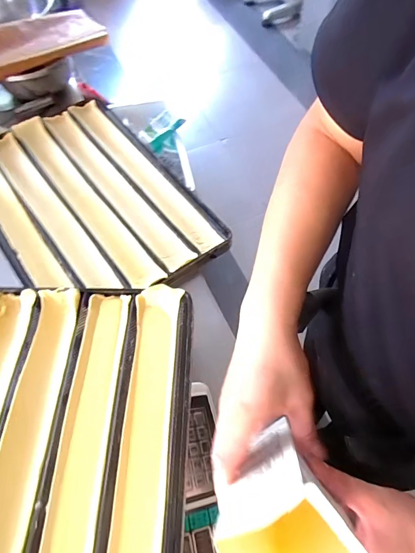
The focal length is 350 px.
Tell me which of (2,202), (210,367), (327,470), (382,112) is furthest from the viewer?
(2,202)

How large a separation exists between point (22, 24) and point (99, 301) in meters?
1.019

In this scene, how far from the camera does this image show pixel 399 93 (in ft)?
0.765

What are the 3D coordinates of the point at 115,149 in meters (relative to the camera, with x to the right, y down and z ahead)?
(-0.224, -0.309, 0.916)

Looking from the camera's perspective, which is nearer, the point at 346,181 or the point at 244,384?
the point at 244,384

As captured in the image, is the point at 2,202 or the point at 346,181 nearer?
the point at 346,181

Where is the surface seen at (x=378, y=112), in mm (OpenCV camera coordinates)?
(125, -117, 260)

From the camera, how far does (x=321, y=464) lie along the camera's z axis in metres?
0.307

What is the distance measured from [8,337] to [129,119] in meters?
1.693

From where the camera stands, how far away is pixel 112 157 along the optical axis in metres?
0.896

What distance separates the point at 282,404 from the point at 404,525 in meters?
0.139

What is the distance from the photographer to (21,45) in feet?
3.540

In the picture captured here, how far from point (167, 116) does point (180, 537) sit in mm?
1952

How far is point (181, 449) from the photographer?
0.425 meters

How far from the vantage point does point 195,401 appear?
21.65 inches

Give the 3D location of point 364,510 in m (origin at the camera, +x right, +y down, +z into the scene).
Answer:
(0.137, 0.204, 0.276)

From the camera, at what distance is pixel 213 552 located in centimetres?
43.1

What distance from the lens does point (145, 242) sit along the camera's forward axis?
2.477 feet

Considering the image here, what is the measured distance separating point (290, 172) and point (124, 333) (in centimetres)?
32.3

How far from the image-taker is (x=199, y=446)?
505 millimetres

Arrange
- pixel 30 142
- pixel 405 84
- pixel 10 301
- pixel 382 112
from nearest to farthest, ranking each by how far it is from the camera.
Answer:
pixel 405 84
pixel 382 112
pixel 10 301
pixel 30 142

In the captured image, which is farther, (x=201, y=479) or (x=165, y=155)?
(x=165, y=155)

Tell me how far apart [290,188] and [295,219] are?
3.6 centimetres
